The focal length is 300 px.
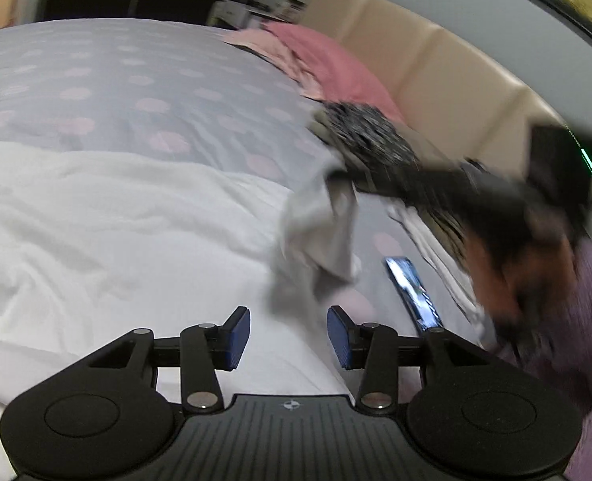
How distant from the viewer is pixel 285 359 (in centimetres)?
29.0

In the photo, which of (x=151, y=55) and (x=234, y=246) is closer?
(x=234, y=246)

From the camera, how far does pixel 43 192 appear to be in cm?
27.5

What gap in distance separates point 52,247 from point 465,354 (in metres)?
0.360

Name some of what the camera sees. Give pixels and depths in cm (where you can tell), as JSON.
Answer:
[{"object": "dark speckled garment", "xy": [369, 132], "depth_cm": 65.8}, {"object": "beige padded headboard", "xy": [448, 80], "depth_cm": 93.6}, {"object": "purple sleeve", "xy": [583, 335]}, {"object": "pale grey garment", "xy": [321, 236]}, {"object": "pink pillow", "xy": [329, 65], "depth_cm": 86.2}, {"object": "phone", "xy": [412, 293], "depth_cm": 44.8}]

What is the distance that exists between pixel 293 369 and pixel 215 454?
0.852 feet

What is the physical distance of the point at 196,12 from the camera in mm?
1759

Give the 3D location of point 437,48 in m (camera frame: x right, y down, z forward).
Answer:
(0.582, -0.790, 0.926)

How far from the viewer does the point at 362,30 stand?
1.165 m

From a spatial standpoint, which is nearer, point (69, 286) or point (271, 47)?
point (69, 286)

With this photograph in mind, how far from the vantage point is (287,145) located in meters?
0.605

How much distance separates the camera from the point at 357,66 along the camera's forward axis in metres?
0.938

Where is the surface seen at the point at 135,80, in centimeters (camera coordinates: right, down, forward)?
(-37.4, -37.4, 54.6)

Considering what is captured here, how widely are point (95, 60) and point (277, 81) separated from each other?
588 mm

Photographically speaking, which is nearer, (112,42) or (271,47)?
(112,42)

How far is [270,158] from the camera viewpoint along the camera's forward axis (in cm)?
53.9

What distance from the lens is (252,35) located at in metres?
1.018

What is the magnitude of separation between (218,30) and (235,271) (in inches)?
55.28
